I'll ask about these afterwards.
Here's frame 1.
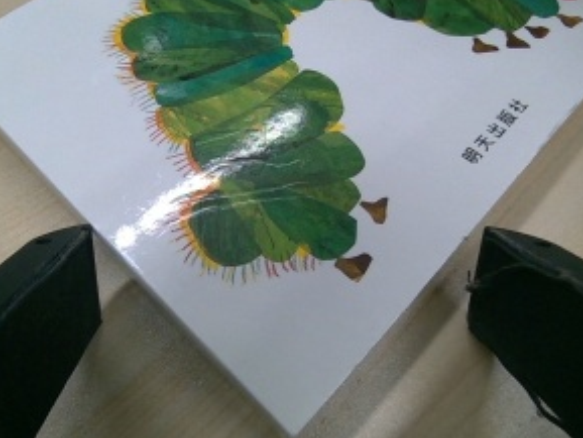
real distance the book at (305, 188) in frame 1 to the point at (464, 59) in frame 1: 5.6 cm
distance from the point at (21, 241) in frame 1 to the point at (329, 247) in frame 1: 7.7 cm
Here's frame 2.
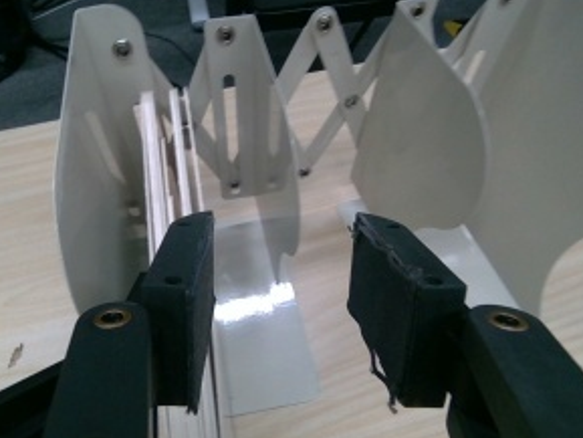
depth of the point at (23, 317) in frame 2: 27.2 cm
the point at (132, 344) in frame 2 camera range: 6.2 cm
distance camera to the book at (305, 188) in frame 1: 9.4 cm
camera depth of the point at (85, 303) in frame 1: 7.8 cm
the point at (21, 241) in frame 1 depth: 10.4 cm
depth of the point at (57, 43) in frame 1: 10.4 cm
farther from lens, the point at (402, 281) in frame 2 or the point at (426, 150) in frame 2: the point at (426, 150) in frame 2
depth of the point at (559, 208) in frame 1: 12.2 cm
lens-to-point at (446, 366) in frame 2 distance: 8.1 cm
